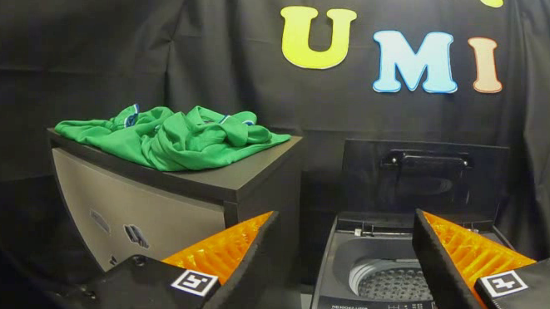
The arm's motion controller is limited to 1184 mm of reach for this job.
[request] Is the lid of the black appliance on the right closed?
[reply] No, it is open.
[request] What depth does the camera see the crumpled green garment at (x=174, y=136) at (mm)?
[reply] ~304 millimeters
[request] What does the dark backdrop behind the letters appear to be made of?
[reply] Fabric.
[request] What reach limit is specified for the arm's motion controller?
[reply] 1184 mm.
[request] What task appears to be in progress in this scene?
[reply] Loading laundry into a washing machine.
